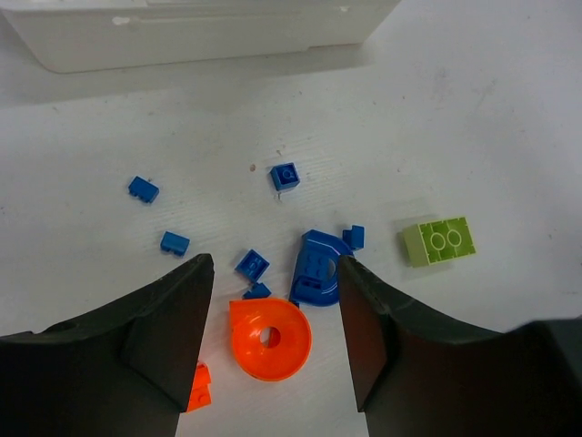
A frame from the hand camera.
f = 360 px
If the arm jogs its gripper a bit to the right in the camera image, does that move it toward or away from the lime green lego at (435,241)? toward
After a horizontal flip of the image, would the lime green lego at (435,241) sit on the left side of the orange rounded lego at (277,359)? yes
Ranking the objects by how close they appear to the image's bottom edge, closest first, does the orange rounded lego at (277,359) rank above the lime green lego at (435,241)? yes
